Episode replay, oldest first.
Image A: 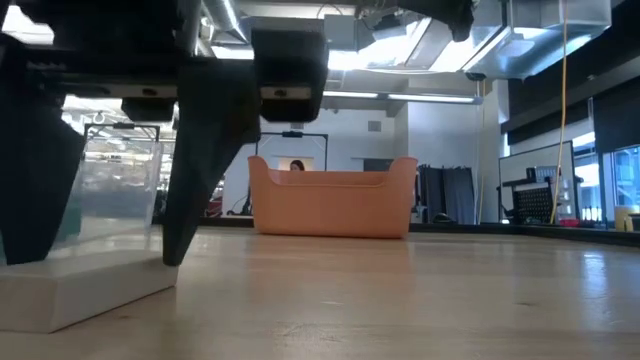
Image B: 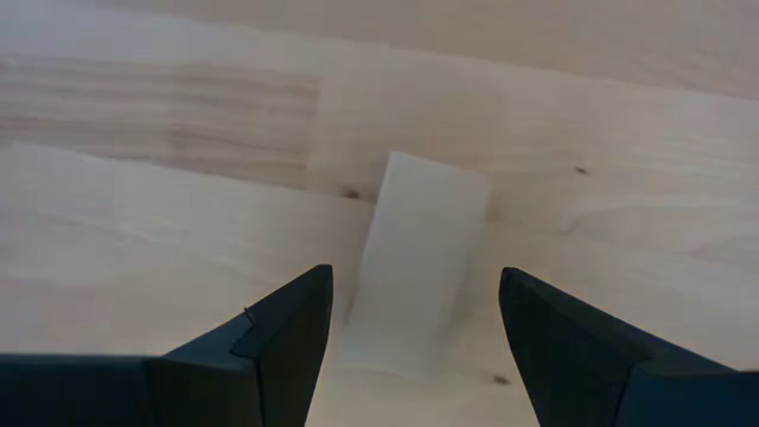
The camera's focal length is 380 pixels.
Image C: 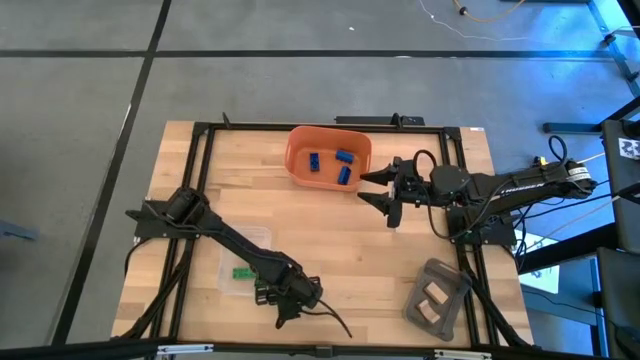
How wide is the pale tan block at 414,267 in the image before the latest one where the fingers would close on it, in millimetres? 34
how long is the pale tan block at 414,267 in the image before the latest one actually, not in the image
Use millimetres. 75
